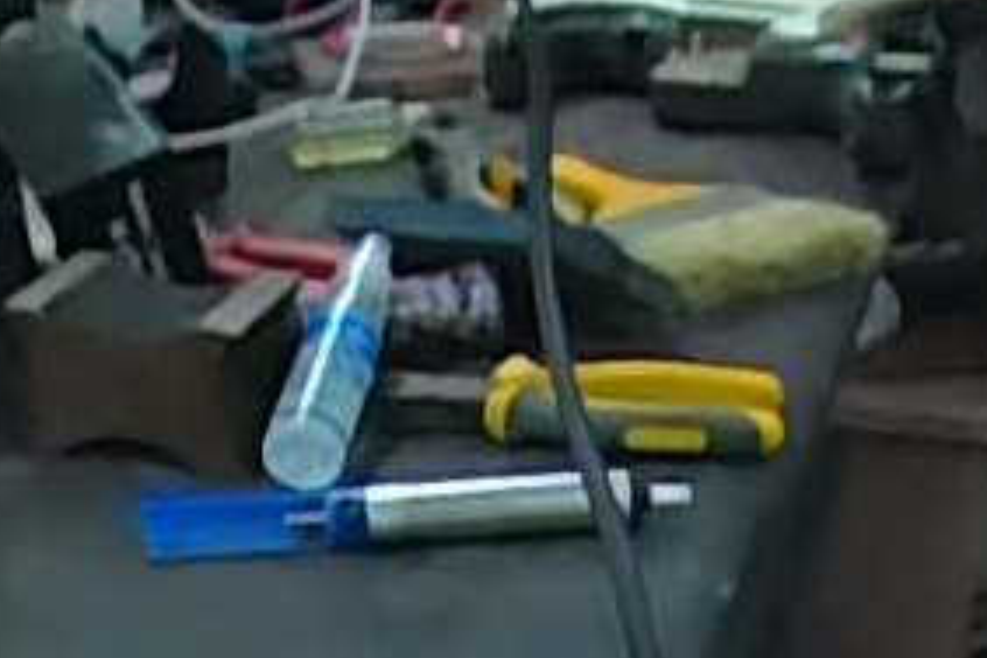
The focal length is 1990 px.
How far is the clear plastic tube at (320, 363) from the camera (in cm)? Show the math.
Opposite edges: (382, 235), (292, 489)
Real size: about 9.9 cm
Size in pixels = sqrt((382 - 292)^2 + (489 - 235)^2) = 269 px
Depth = focal length * real size / size in pixels = 1990 * 9.9 / 269 = 73.2 cm
